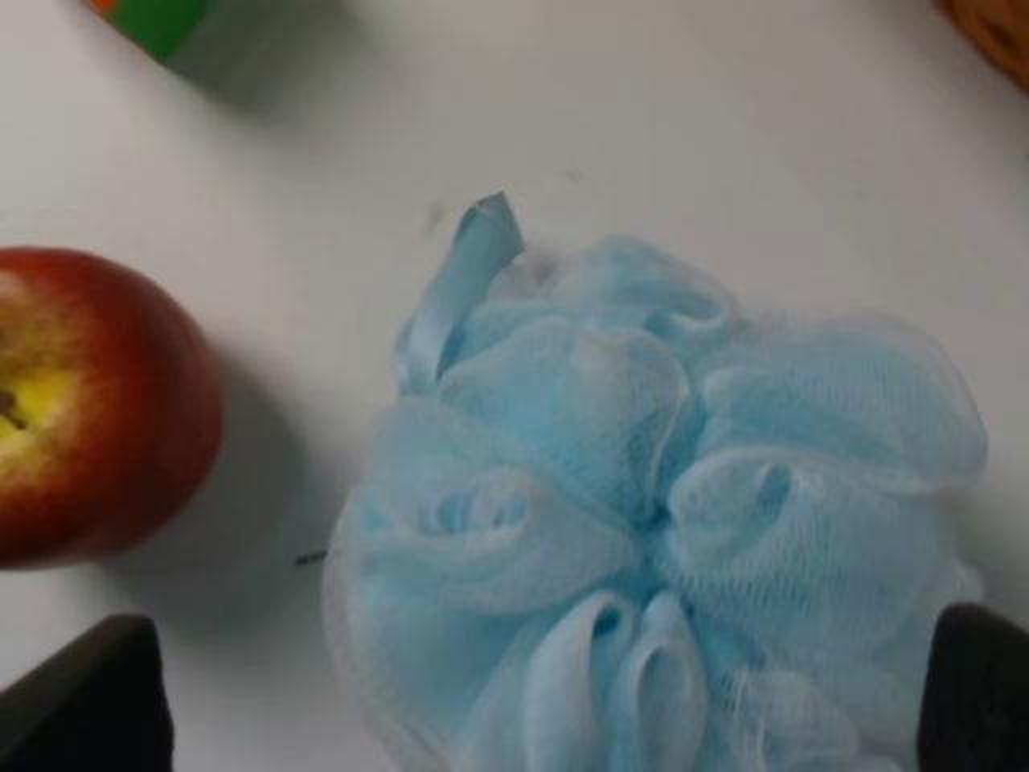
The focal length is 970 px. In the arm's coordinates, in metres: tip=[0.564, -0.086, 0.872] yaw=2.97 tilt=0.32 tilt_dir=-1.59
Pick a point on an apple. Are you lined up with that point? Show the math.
Apple: pixel (89, 402)
Going straight down, the gripper lands at: (551, 547)
Gap right in the image ≈ -0.099 m
Gap up in the image ≈ 0.021 m
Image right, in the arm's axes = (cos(yaw), sin(yaw)) = (cos(2.97), sin(2.97)) = (-0.985, 0.171)
Image up, in the arm's axes = (-sin(yaw), cos(yaw)) = (-0.171, -0.985)
Move = gap right · image right + gap up · image up = -0.099 · (-0.985, 0.171) + 0.021 · (-0.171, -0.985) = (0.094, -0.038) m
Goal = tip + move = (0.564, -0.086) + (0.094, -0.038) = (0.658, -0.124) m
Distance to move = √(0.094² + (-0.038)²) = 0.101 m
Lined up (within 0.02 m)? 0.101 ≥ 0.02, so no
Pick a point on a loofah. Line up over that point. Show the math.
Loofah: pixel (643, 533)
Going straight down, the gripper lands at: (551, 547)
Gap right in the image ≈ 0.017 m
Gap up in the image ≈ 0.000 m
Image right, in the arm's axes = (cos(yaw), sin(yaw)) = (cos(2.97), sin(2.97)) = (-0.985, 0.171)
Image up, in the arm's axes = (-sin(yaw), cos(yaw)) = (-0.171, -0.985)
Move = gap right · image right + gap up · image up = 0.017 · (-0.985, 0.171) + 0.000 · (-0.171, -0.985) = (-0.017, 0.003) m
Goal = tip + move = (0.564, -0.086) + (-0.017, 0.003) = (0.547, -0.083) m
Distance to move = √((-0.017)² + 0.003²) = 0.017 m
Lined up to begin with (within 0.02 m)? 0.017 < 0.02, so yes
